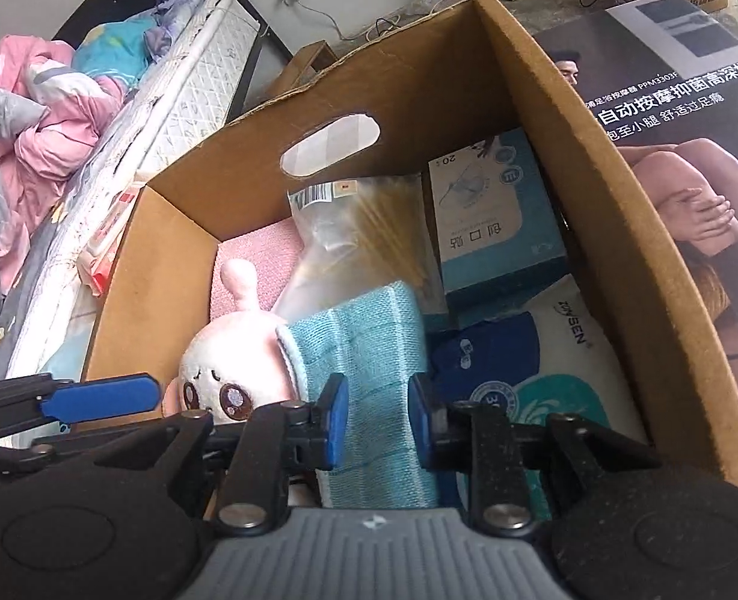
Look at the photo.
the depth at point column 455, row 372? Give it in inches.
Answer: around 7.6 in
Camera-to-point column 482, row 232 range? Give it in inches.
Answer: around 9.9 in
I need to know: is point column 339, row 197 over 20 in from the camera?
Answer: no
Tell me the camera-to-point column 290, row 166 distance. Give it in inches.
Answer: around 12.7 in
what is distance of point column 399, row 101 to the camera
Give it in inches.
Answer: around 11.0 in
